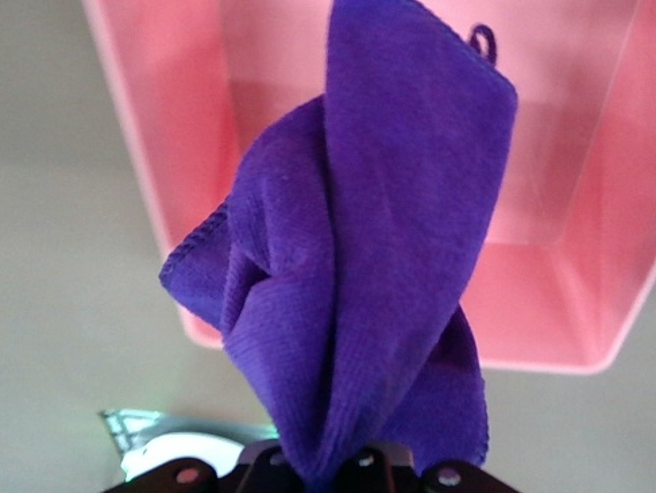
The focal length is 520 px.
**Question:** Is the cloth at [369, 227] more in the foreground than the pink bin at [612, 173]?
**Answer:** Yes.

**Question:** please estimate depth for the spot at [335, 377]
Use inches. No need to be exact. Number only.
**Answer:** 5

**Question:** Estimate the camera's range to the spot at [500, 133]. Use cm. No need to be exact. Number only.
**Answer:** 15

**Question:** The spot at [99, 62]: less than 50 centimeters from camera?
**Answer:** Yes.

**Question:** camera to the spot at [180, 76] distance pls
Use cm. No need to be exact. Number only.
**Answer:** 25

